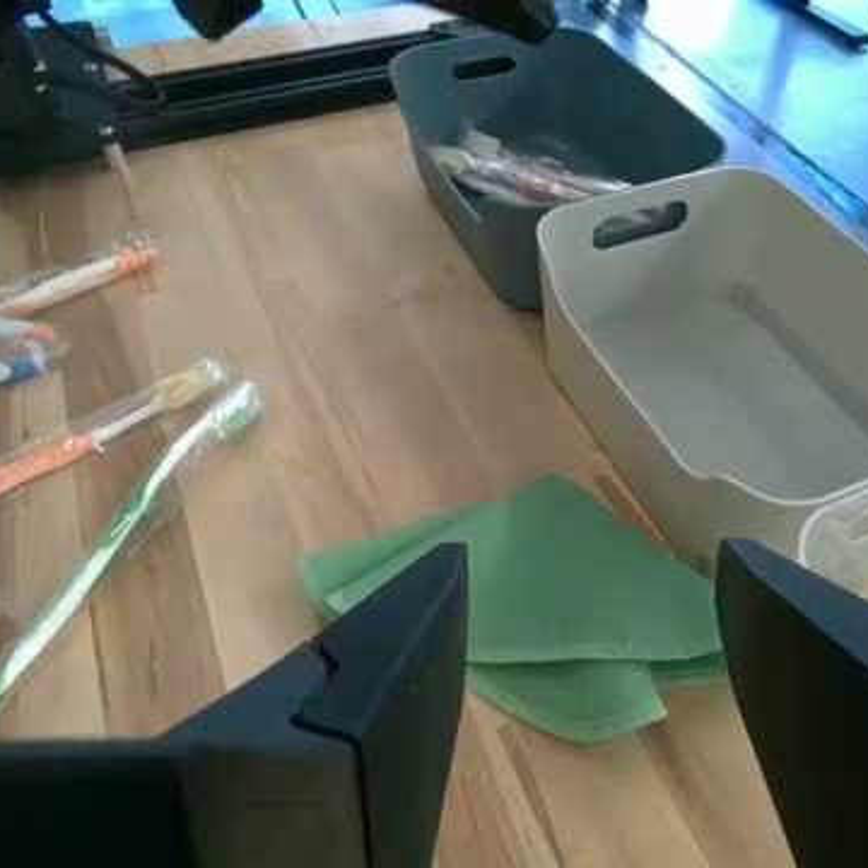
Determine whether the dark grey bin near [495, 242] lies to the right or left of the gripper in image coordinates. Left
Looking at this photo, which direction (right or left) should the gripper shift to avoid the folded green cloth near [517, 601]? Right
Moving the gripper 20 cm ahead, are its fingertips carried past the dark grey bin near [495, 242]? Nope
